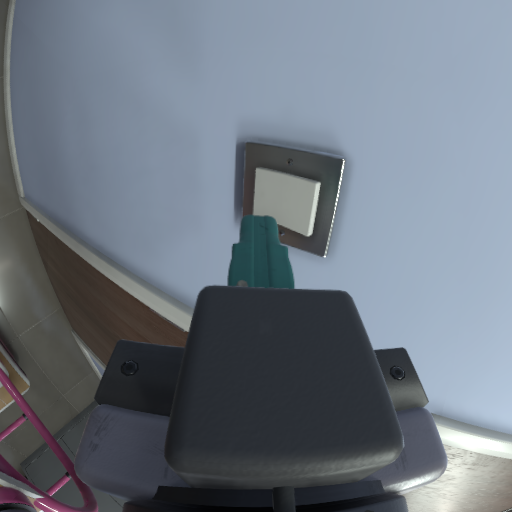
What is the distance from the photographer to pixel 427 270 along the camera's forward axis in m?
0.182

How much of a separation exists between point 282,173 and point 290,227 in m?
0.044

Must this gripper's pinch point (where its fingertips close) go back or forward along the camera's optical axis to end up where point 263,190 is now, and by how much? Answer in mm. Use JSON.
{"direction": "forward", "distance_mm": 47}

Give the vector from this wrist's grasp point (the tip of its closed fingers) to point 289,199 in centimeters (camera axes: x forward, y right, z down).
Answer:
(3.6, 2.5, -2.6)

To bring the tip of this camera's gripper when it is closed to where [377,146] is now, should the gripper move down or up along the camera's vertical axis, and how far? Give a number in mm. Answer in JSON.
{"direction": "up", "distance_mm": 60}

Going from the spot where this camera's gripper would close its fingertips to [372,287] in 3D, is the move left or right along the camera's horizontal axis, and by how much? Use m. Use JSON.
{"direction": "right", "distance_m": 0.100}

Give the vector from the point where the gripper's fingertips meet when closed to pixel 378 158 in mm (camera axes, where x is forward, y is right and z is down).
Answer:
(0, 87, -52)

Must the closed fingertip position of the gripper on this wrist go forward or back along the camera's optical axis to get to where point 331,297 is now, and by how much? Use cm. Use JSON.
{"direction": "back", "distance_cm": 11.8}

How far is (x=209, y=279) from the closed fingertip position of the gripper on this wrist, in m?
0.176

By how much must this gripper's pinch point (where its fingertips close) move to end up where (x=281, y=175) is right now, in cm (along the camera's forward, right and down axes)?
(3.1, 1.8, -4.4)

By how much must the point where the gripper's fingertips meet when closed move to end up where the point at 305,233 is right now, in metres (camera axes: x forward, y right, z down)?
(0.037, 0.037, 0.001)

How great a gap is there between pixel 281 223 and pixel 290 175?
42 mm

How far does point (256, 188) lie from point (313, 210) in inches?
2.11

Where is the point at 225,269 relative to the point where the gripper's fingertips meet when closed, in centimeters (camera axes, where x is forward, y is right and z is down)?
(13.5, -3.6, 3.4)

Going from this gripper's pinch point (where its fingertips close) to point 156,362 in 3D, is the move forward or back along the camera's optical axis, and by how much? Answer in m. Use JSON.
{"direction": "back", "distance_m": 0.110}

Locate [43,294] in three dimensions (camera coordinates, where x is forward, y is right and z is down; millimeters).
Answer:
(1066, -1114, 202)

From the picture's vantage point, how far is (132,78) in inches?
9.75

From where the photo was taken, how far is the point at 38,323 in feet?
3.483

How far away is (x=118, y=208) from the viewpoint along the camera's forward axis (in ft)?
1.231

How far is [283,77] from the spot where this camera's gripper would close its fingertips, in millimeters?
123
